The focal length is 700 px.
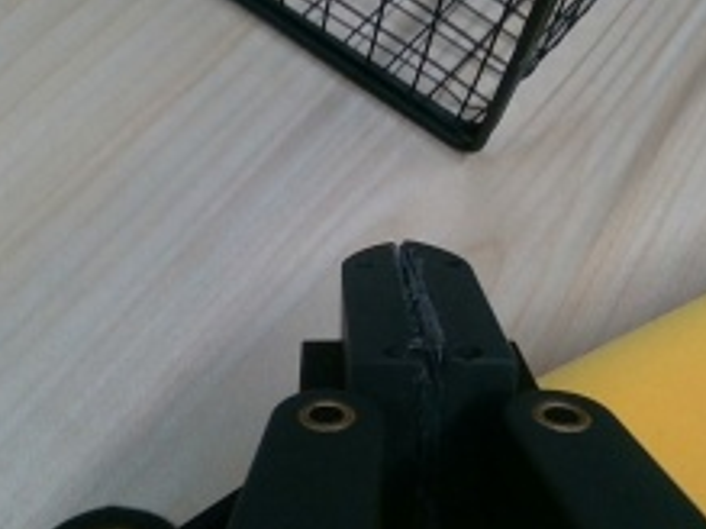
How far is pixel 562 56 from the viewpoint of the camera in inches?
7.02

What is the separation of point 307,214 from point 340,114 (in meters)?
0.028

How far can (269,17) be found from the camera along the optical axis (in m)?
0.176

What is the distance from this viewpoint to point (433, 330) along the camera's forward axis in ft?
0.275

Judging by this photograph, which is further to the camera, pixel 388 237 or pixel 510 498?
pixel 388 237

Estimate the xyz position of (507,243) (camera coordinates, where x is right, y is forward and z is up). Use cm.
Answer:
(3.5, 15.8, 0.5)

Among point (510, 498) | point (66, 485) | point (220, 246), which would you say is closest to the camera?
point (510, 498)

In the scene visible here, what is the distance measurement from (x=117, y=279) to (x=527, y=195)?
94mm

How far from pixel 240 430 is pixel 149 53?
96mm

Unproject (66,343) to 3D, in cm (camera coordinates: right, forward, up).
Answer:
(-6.0, 14.4, -1.6)

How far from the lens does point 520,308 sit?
0.499 ft

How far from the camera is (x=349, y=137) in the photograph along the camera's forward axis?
16.6 centimetres

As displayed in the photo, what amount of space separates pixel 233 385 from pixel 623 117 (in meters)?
0.113

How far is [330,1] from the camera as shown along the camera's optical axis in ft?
0.588

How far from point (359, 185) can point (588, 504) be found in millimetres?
111

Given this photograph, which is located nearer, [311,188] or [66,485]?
[66,485]

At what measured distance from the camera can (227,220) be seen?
15.6 centimetres

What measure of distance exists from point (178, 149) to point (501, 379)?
0.109 m

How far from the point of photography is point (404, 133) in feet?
0.548

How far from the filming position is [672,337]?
11.6 cm

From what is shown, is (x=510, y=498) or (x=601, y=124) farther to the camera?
(x=601, y=124)

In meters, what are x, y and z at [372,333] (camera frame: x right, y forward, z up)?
(0.002, 0.084, -0.008)

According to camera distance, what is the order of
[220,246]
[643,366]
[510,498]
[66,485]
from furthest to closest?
1. [220,246]
2. [66,485]
3. [643,366]
4. [510,498]
